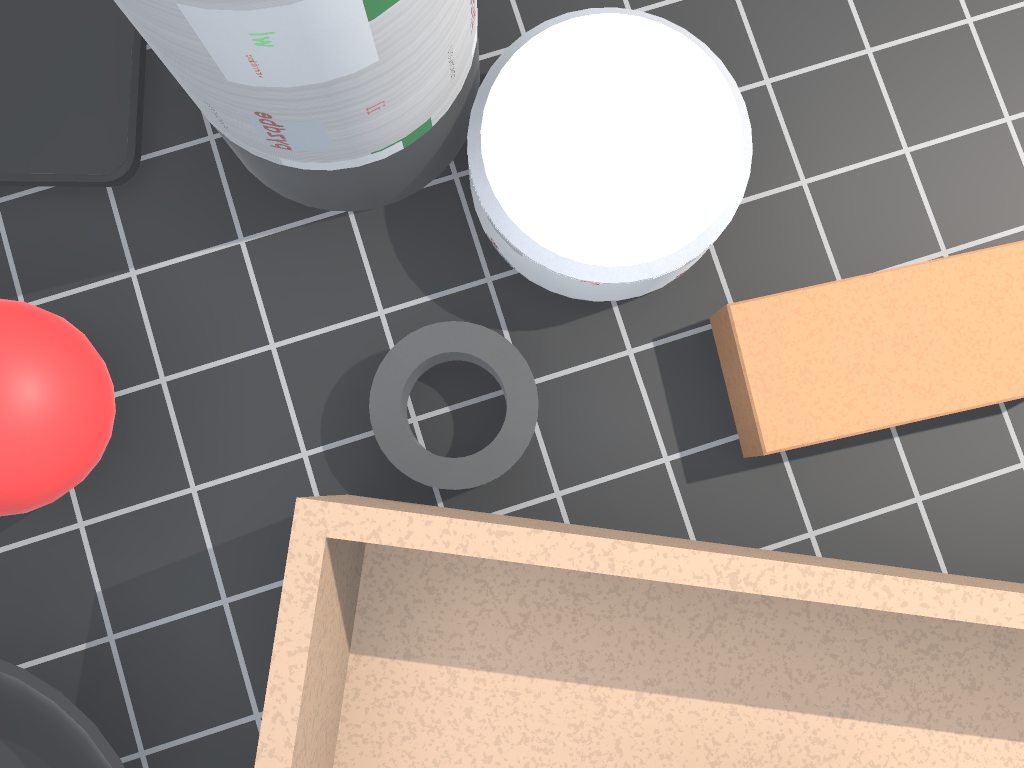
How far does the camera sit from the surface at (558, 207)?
Roughly 26.8 cm.
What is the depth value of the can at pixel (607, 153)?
Roughly 27.0 cm.
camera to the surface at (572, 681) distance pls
Roughly 28.5 cm.
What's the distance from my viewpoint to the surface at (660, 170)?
Roughly 27.0 cm.
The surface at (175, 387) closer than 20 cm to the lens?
No.
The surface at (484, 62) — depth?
Roughly 31.0 cm.
